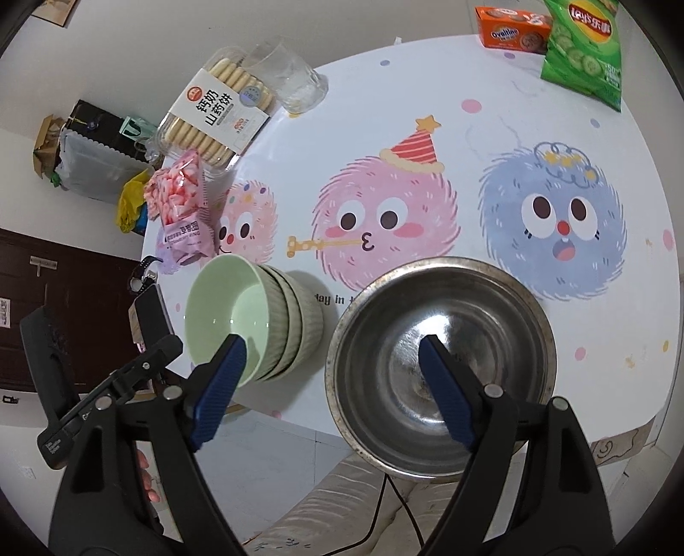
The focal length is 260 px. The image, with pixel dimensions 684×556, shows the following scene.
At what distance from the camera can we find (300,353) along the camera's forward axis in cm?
22.2

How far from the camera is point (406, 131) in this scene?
10.43 inches

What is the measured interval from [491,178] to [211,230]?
0.377m

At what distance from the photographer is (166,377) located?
2.842 ft

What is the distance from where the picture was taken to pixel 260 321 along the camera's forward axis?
0.249 m

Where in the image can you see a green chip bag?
[586, 46]

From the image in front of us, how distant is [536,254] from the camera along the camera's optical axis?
0.186 m

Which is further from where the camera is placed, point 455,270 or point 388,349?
point 388,349

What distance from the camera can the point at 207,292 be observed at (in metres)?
0.243

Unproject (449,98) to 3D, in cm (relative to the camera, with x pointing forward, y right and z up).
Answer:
(24.3, 14.2, 20.5)

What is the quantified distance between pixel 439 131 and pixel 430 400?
0.278m

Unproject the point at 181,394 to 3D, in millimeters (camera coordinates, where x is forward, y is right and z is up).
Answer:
(72, -51, -43)

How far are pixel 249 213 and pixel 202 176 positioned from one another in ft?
0.311

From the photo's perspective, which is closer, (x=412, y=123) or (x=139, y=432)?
(x=139, y=432)

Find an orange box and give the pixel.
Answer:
(513, 30)

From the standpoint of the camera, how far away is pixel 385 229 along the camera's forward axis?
26.0 cm

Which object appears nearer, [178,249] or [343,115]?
[343,115]

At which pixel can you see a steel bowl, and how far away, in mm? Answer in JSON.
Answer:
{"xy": [384, 356], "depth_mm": 232}

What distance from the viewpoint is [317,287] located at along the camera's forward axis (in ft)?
0.941

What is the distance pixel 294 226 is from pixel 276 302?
13.7 centimetres
